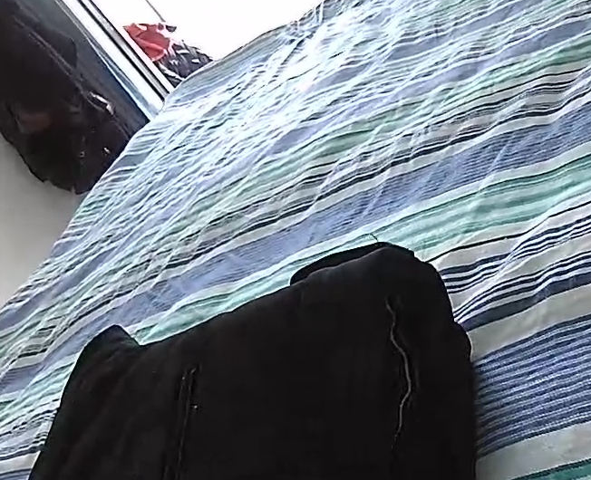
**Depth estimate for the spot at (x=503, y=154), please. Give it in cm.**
roughly 33.6 centimetres

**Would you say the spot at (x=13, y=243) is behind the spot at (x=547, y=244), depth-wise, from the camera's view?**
yes

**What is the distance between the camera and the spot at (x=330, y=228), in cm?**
roughly 39.9 centimetres

